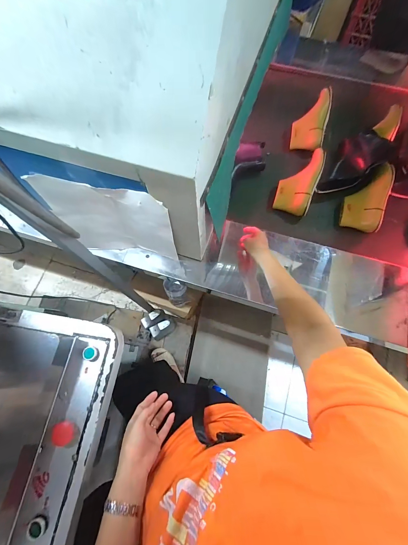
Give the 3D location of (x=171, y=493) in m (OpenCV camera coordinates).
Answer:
(-0.046, 0.307, 0.337)

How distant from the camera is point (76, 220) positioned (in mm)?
615

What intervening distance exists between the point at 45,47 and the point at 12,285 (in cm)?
158.1

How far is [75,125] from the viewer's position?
15.63 inches

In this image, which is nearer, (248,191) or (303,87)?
(248,191)

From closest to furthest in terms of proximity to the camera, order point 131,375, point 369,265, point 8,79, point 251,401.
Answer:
point 8,79 < point 369,265 < point 131,375 < point 251,401

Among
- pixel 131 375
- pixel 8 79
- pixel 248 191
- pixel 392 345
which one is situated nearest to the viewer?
pixel 8 79

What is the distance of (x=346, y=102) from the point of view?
895 millimetres

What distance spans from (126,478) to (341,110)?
125.3 cm

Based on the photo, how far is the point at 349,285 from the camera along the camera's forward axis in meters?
1.001

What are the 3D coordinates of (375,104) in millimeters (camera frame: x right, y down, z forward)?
(596, -582, 842)

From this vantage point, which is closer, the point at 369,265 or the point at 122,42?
the point at 122,42

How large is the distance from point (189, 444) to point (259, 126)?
45.25 inches

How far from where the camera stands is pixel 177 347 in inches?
48.96

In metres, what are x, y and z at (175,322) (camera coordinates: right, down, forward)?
(-0.154, 0.272, 1.316)

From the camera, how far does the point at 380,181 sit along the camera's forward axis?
75.7 cm

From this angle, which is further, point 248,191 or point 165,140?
point 248,191

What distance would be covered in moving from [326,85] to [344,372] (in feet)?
3.484

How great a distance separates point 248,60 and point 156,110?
31.6 cm

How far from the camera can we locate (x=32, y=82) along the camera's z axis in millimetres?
381

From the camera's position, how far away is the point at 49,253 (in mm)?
1539

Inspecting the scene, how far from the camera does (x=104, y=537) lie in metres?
0.336

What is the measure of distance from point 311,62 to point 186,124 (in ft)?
5.427
